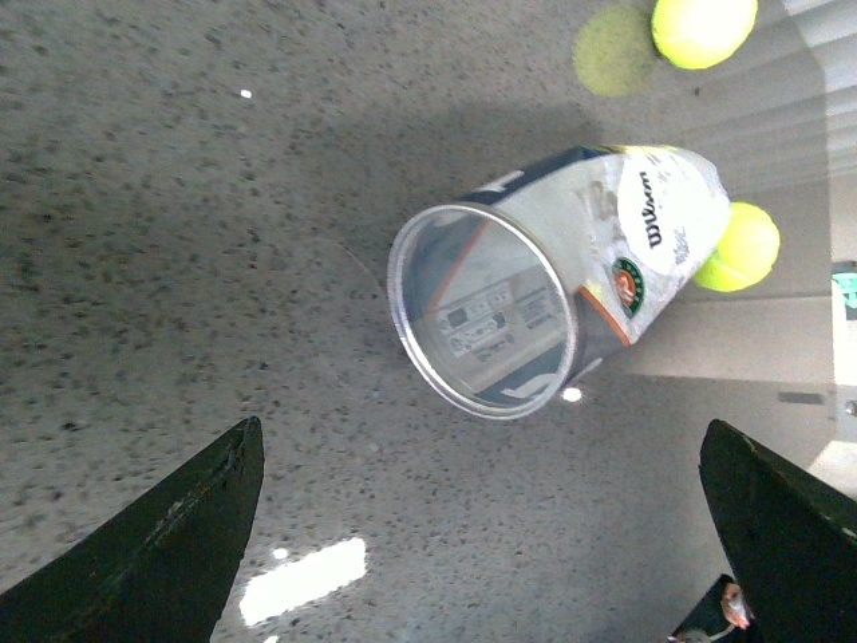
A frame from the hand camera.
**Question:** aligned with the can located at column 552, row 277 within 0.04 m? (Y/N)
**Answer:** Y

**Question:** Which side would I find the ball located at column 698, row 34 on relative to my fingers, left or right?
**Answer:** right

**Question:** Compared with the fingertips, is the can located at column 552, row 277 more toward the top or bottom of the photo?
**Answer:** top

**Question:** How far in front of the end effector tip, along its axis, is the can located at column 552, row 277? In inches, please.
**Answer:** 2.8 in

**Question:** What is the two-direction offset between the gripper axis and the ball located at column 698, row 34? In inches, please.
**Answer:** right by 7.1 in / up by 2.5 in

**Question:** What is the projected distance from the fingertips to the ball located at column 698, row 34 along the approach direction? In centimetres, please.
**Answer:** 34.2 cm

